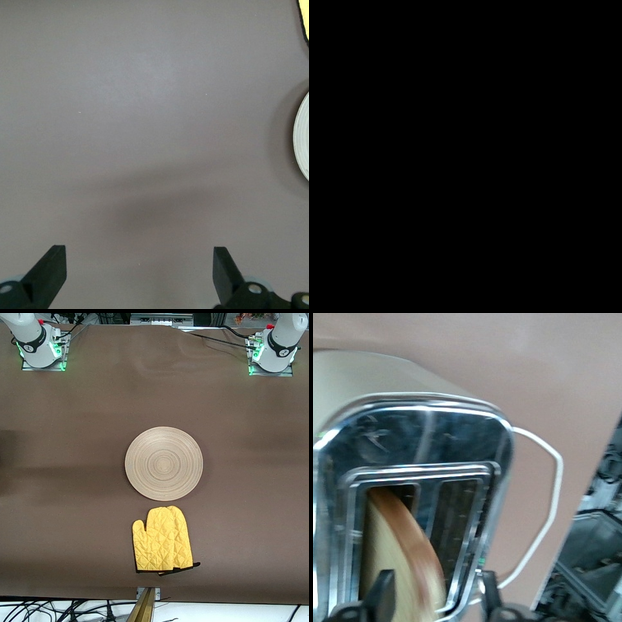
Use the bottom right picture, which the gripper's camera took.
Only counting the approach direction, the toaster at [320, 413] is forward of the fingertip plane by 3.4 centimetres.
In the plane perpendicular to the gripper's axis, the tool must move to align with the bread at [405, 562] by 2.1 centimetres left and 0.6 centimetres up.
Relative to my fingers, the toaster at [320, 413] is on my left.
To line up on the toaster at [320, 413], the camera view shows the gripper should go up.
